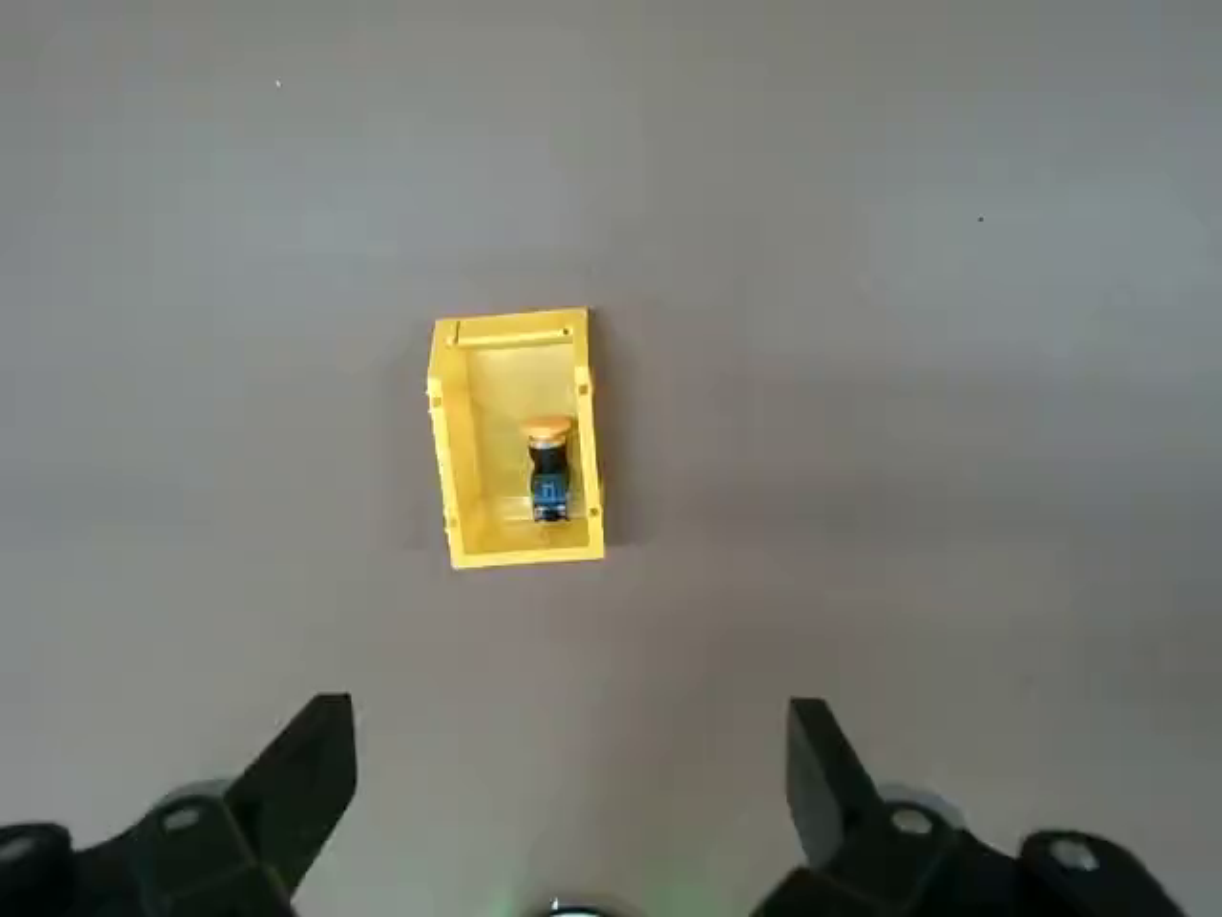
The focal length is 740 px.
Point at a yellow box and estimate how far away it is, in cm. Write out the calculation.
Location: (459, 461)
Endpoints: (505, 314), (525, 564)
Size in pixels = √((525 − 505)² + (564 − 314)²) = 251 px
Actual size ≈ 18.7 cm
Distance from the camera = focal length × actual size / size in pixels = 740 × 18.7 / 251 = 55.1 cm
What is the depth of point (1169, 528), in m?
0.61
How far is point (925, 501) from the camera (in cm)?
61.0
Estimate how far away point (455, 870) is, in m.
0.70
